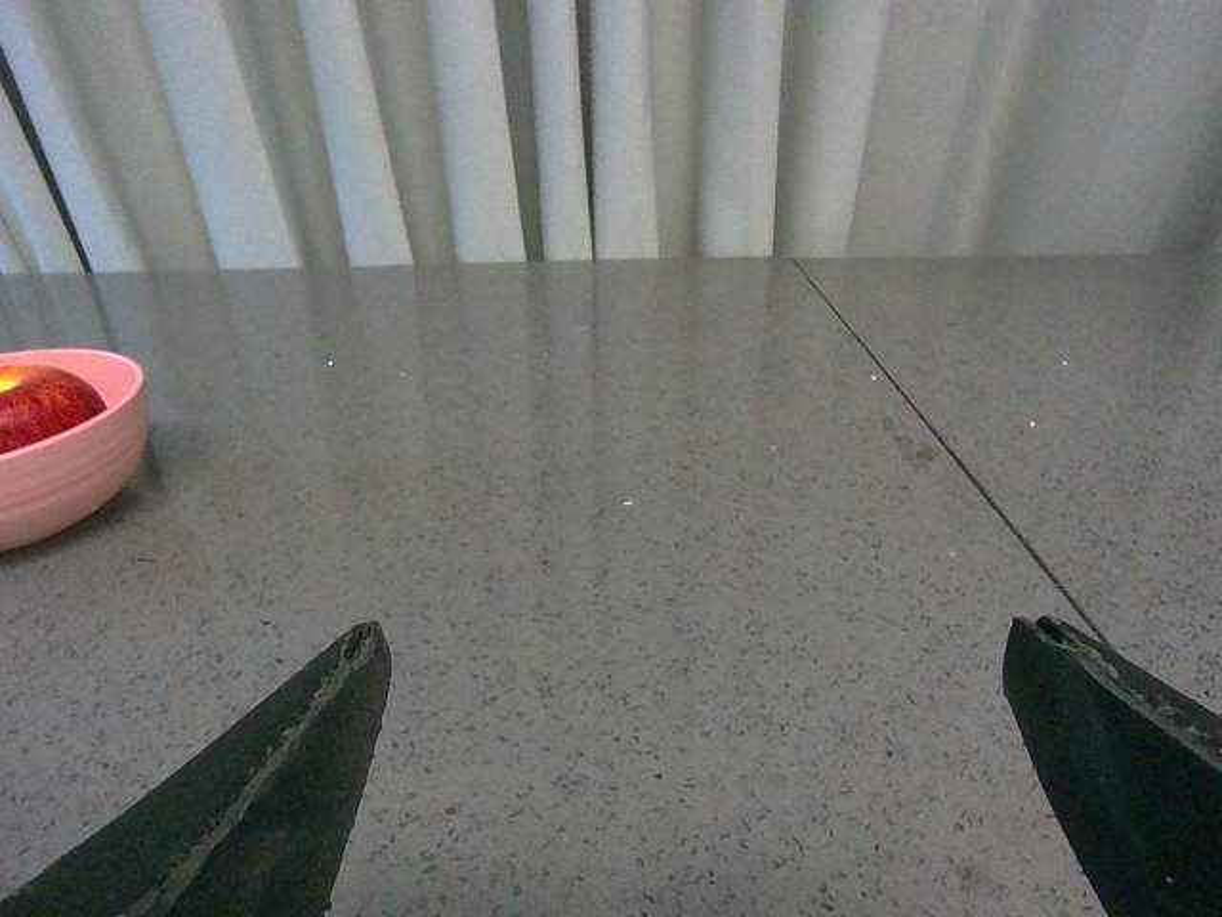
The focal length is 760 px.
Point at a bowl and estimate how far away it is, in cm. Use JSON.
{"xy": [65, 476], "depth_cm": 29.9}
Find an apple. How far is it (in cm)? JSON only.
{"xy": [44, 400], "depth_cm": 31.4}
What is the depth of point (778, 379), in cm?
47.3
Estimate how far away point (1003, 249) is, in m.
0.748
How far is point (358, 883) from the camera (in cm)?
19.6
